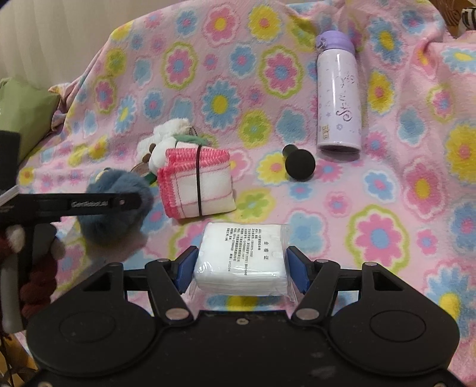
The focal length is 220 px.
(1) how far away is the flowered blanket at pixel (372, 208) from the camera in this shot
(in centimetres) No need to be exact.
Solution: The depth is 21 cm.
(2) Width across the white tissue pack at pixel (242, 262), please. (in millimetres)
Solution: I'd put it at 50 mm.
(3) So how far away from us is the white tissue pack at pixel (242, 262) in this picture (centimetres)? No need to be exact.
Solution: Roughly 12 cm from the viewpoint.
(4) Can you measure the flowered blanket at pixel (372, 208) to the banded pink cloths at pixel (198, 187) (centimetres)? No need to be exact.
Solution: Best guess: 18 cm.
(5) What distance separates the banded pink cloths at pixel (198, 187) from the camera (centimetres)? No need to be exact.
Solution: Its depth is about 22 cm.
